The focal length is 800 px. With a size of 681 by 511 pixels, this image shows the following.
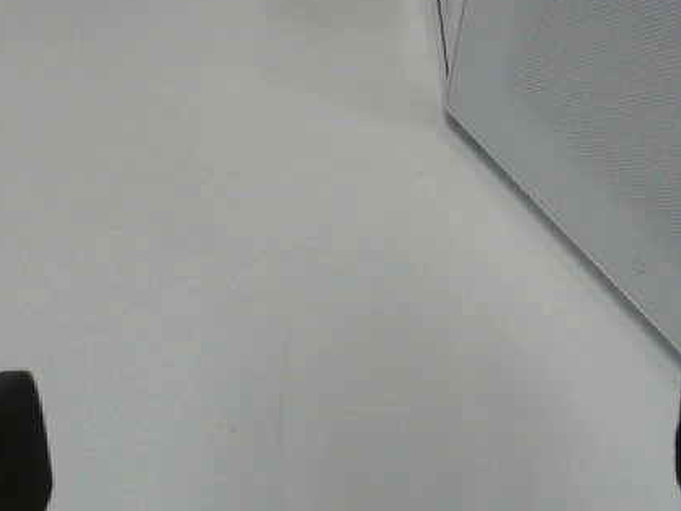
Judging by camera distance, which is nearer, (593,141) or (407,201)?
(593,141)

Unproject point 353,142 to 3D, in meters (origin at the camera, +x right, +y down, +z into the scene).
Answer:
(0.008, -0.071, 0.506)

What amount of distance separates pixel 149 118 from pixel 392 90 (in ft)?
0.53

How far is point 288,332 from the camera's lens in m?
0.41

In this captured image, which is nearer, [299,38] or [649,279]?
[649,279]

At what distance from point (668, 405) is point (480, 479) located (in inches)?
4.09

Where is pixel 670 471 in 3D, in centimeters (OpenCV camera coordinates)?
(15.1, 9.8, 37.6)

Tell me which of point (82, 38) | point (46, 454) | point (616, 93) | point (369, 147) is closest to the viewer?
point (46, 454)

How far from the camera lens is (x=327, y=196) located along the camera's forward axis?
1.561 feet

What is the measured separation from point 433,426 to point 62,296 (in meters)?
0.20

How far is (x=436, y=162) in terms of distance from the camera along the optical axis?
1.631 ft

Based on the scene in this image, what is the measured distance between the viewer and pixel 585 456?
1.242ft

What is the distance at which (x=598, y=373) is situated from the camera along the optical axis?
407 millimetres

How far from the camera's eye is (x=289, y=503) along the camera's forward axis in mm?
359

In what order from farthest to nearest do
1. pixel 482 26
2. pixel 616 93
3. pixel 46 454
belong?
pixel 482 26, pixel 616 93, pixel 46 454

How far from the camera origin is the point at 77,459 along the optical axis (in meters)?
0.37

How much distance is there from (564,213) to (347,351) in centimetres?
14.9

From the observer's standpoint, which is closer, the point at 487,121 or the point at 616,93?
the point at 616,93

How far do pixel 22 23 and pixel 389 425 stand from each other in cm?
39.4

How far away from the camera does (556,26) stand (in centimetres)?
40.0

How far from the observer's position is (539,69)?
0.42 meters

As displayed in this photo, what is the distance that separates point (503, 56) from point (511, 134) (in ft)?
0.16

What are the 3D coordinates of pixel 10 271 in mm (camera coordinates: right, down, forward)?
(-174, 8, 433)
